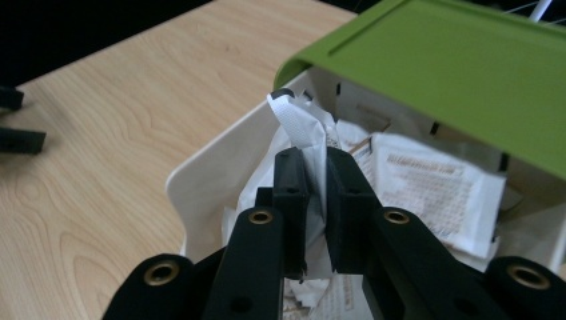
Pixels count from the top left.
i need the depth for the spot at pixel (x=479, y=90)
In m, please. ~0.139 m.
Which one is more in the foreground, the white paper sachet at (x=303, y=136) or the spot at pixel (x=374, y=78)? The white paper sachet at (x=303, y=136).
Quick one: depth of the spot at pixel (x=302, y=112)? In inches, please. ~4.2 in.
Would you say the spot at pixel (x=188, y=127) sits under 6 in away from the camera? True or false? False.
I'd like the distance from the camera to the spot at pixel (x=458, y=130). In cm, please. ~12.0 cm.
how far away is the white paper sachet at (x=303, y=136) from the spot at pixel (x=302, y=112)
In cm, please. ~0.9 cm.
